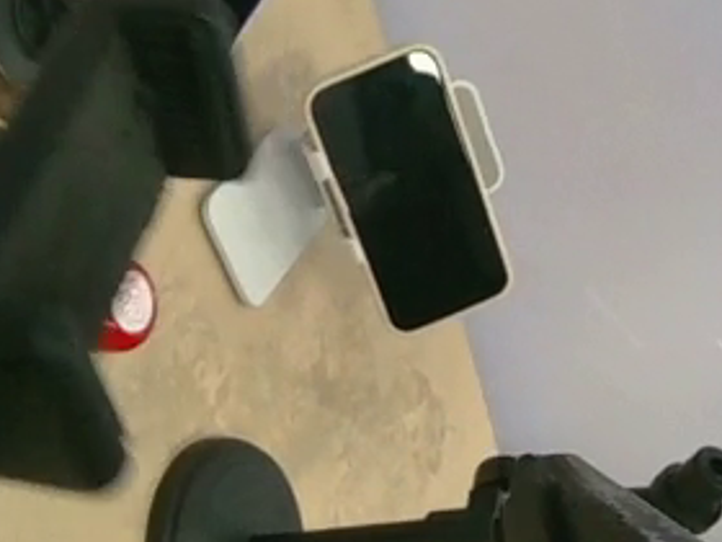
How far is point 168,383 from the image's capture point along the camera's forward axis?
527 millimetres

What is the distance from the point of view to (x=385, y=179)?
57.5 cm

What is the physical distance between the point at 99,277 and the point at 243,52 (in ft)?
1.600

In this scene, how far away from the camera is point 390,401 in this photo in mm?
723

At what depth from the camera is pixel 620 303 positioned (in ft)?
2.764

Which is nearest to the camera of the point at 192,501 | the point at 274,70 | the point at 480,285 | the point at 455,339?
the point at 192,501

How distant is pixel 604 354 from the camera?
0.861m

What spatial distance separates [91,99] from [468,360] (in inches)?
27.49

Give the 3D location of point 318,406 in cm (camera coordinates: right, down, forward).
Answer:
(-2.5, 7.9, 64.3)

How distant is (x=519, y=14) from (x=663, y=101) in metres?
0.120

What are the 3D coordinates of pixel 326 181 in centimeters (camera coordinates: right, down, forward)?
(-1.9, -4.6, 57.7)

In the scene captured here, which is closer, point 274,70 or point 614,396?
point 274,70

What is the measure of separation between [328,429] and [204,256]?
0.141 metres

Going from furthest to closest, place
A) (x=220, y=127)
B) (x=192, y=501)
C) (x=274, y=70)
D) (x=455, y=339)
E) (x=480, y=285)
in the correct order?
(x=455, y=339) > (x=274, y=70) > (x=480, y=285) > (x=192, y=501) > (x=220, y=127)

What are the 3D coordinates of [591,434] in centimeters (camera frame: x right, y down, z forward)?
(18.3, 13.0, 88.8)

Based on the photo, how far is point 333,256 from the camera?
26.96 inches

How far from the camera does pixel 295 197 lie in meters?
0.638

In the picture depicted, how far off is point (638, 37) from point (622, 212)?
0.415 feet

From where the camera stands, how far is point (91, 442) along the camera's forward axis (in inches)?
5.59

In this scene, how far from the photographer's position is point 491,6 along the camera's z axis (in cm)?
81.1

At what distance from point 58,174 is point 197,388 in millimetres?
404

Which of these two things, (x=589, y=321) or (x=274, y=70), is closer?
(x=274, y=70)
